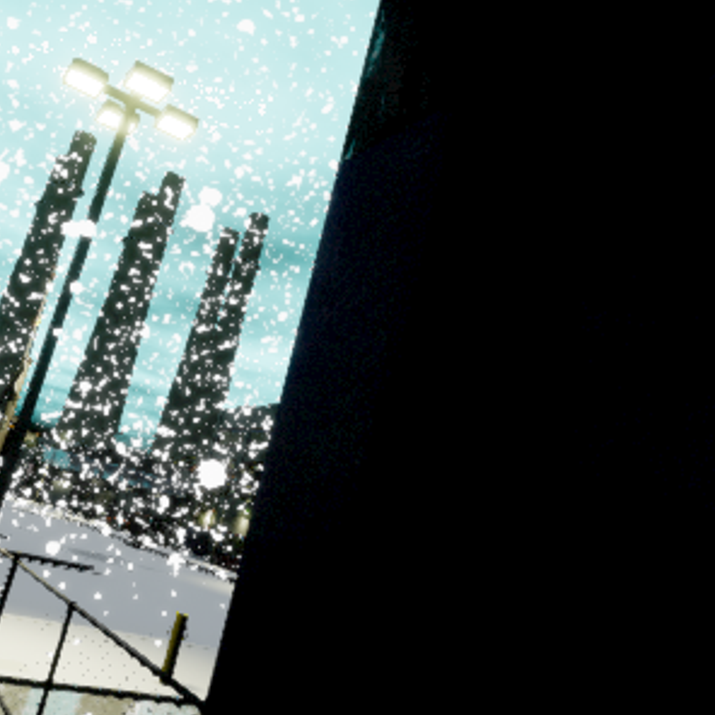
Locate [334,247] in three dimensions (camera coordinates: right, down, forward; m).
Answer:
(-0.15, -0.60, 4.18)

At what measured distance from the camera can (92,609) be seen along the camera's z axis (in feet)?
71.9

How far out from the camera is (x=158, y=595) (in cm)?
2982

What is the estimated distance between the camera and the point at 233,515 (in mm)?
56997

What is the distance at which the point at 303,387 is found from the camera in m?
3.96

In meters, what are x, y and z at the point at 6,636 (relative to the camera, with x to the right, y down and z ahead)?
(-6.53, 5.10, 14.10)

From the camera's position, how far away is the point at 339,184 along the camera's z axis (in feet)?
14.4

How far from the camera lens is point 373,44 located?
15.2ft

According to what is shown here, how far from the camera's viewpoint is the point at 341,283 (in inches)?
157

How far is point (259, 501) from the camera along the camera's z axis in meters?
3.96

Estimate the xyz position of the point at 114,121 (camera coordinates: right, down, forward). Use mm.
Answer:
(-4797, -4601, 14616)

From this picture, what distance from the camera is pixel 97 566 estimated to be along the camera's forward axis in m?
35.7
